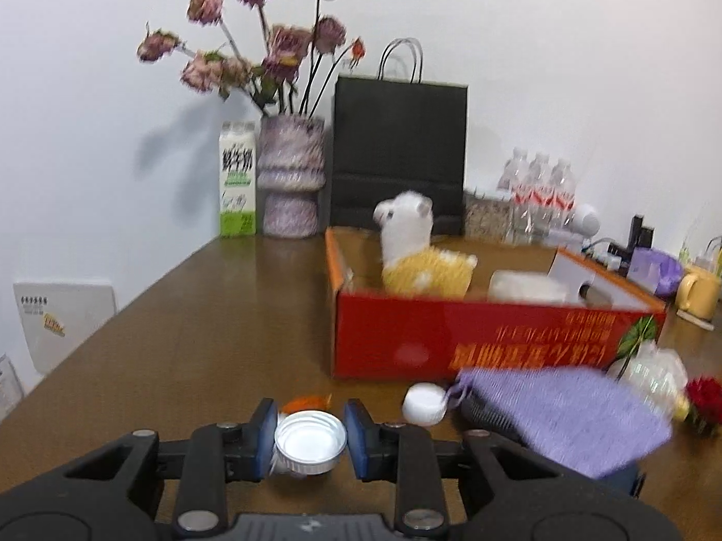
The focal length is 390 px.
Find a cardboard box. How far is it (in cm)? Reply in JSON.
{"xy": [385, 337], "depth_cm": 26.2}
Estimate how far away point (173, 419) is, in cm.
23.9
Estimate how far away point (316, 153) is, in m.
0.690
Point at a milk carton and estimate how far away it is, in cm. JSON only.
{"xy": [236, 142], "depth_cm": 69.4}
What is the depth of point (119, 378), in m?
0.278
